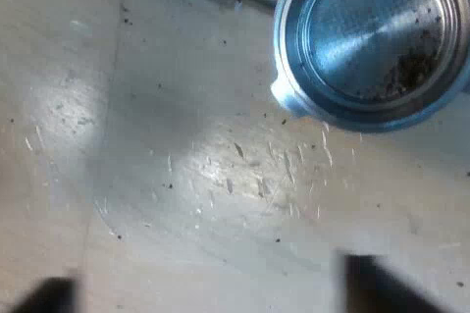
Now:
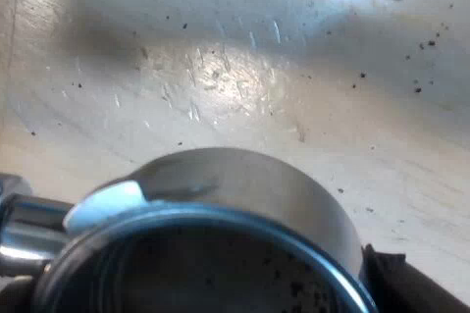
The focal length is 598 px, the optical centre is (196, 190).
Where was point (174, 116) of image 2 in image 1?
[270, 212]
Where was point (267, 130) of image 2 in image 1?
[372, 223]
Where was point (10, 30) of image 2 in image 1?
[100, 136]
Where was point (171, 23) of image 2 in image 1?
[266, 120]
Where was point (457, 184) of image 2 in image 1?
out of view
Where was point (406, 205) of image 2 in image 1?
out of view
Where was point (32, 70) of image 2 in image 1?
[121, 173]
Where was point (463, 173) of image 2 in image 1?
out of view
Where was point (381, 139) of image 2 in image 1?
out of view
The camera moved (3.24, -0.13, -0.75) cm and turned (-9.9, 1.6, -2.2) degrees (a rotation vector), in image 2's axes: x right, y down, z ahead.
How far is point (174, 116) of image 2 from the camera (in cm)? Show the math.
In image 1: (270, 212)
Lens distortion: small
With the camera's turn undone = (270, 212) rotated by (9.9, -1.6, 2.2) degrees = (255, 111)
Disparity in x = 255 - 174 = 81 px
Pixels from centre = 255 - 196 = 59 px
Depth = (focal length * move right - pixels from centre * move ahead) / disparity = (598 * 3.24 - 59 * (-0.75)) / 81 = (1937.52 - (-44.25)) / 81 = 1981.77 / 81 = 24.5 cm
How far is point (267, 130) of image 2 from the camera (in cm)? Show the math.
In image 1: (372, 223)
Lens distortion: small
With the camera's turn undone = (372, 223) rotated by (9.9, -1.6, 2.2) degrees = (355, 126)
Disparity in x = 355 - 267 = 88 px
Pixels from centre = 355 - 196 = 159 px
Depth = (focal length * move right - pixels from centre * move ahead) / disparity = (598 * 3.24 - 159 * (-0.75)) / 88 = (1937.52 - (-119.25)) / 88 = 2056.77 / 88 = 23.4 cm
